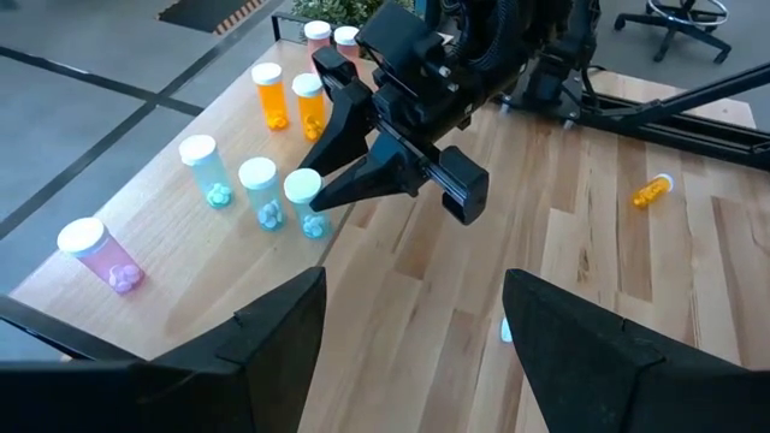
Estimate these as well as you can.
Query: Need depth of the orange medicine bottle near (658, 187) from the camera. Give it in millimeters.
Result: 540 millimeters
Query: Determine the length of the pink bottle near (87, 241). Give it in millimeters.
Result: 64 millimeters
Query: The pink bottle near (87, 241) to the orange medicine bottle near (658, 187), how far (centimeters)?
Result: 64.4 centimeters
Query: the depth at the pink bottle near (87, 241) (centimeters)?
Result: 24.1 centimeters
